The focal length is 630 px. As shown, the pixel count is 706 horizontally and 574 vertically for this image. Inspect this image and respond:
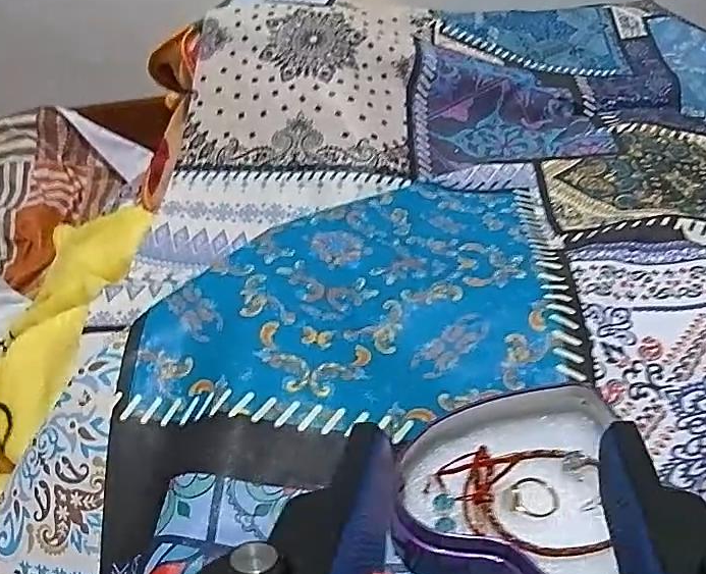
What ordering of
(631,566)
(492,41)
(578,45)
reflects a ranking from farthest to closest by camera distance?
(578,45), (492,41), (631,566)

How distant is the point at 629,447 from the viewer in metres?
0.103

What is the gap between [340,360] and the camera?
11.34 inches

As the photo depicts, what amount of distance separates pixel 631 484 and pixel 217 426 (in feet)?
0.658

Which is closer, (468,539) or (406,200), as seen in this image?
(468,539)

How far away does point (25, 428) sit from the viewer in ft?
1.125

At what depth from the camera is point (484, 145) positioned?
0.601 metres

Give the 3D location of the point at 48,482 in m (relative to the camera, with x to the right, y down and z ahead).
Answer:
(-0.146, 0.088, 0.258)

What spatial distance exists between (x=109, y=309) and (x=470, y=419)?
27.2cm

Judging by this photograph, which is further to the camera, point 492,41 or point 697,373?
point 492,41

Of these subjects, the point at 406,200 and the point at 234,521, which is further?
the point at 406,200

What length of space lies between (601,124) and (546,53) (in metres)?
0.196

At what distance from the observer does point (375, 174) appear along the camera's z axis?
54.0cm

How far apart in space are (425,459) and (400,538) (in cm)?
3.2

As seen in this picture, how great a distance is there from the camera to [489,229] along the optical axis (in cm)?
40.5

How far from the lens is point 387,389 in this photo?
0.281 meters

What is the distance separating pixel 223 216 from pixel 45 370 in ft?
0.691

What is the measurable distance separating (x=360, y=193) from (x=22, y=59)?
1318 mm

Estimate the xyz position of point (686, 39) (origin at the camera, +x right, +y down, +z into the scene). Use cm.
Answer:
(43.2, -33.9, 70.6)

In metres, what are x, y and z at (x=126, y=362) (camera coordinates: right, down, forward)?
(-0.110, 0.035, 0.286)

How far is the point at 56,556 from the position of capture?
0.796ft

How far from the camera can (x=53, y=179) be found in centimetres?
84.3

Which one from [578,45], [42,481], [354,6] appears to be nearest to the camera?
[42,481]
